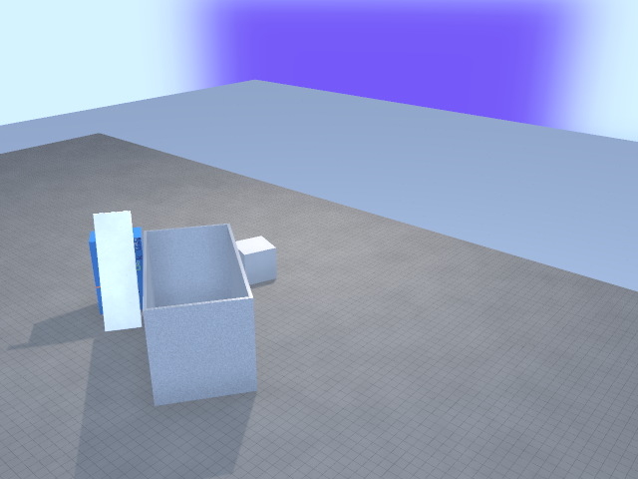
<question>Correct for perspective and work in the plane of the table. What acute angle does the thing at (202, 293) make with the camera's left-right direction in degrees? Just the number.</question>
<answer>76</answer>
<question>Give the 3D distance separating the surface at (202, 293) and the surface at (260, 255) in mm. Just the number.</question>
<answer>115</answer>
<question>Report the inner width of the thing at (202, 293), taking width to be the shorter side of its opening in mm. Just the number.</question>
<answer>113</answer>
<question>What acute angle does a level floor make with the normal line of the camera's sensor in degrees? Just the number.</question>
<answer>24</answer>
